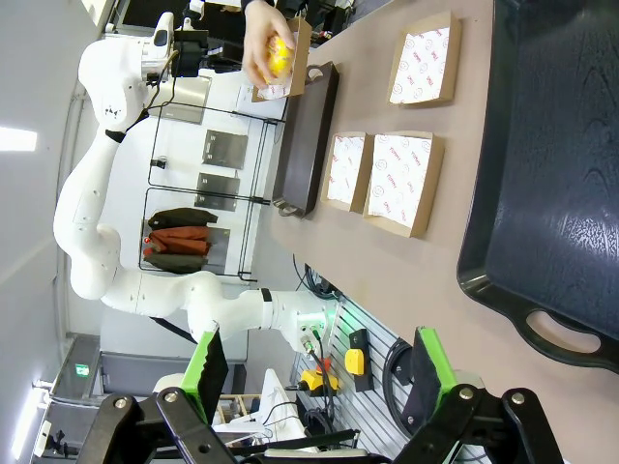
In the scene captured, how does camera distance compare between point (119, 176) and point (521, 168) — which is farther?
point (119, 176)

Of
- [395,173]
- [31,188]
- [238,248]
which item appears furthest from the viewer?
[238,248]

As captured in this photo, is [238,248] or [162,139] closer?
[162,139]

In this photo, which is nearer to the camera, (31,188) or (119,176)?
(31,188)

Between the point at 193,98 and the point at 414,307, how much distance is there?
3902mm

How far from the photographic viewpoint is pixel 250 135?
3.99 m

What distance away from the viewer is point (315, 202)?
81.7 centimetres

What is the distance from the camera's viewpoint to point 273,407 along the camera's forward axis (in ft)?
3.57

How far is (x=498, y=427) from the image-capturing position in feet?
0.27

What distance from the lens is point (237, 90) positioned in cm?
380.8

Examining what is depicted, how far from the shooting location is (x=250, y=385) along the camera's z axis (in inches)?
159.13

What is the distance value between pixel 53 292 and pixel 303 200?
3698 millimetres

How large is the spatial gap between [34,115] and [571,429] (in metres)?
3.38

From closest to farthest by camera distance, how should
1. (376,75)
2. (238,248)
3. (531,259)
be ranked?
(531,259) → (376,75) → (238,248)

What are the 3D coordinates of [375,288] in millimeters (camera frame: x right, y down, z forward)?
(106, 79, 564)

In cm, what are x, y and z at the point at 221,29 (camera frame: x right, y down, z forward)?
(-105.8, -248.9, 354.0)

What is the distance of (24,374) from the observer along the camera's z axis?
7.590 feet

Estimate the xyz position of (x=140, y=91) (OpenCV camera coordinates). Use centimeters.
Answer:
(-30.4, -26.6, 53.9)

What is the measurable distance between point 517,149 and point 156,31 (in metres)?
0.57

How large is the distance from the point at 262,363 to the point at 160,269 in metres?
1.62

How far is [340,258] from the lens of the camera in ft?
2.23

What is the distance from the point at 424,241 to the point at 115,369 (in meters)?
4.38

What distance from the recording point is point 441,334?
1.370 feet
